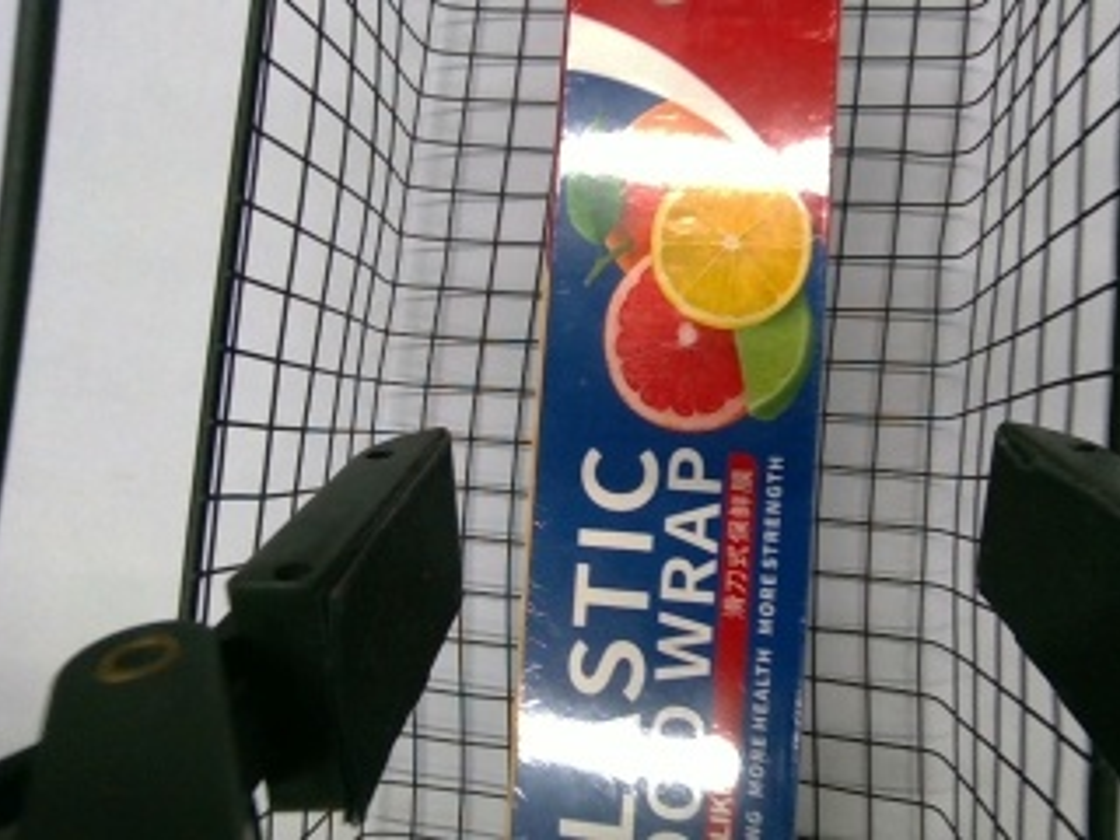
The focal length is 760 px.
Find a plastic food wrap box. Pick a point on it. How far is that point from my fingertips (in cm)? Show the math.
Where the fingertips would meet: at (716, 464), depth ~ 11.2 cm
Plastic food wrap box: at (687, 435), depth ~ 13.6 cm
Ahead = object depth - fingertip depth = 13.6 - 11.2 = 2.4 cm
Right of the fingertips ~ -0.3 cm
Down from the fingertips ~ -0.4 cm
Total distance = sqrt(ahead**2 + right**2 + down**2) = sqrt(2.4**2 + (-0.3)**2 + (-0.4)**2) = 2.5 cm
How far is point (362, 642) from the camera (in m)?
0.067
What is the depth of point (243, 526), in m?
0.212
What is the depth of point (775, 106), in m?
0.138
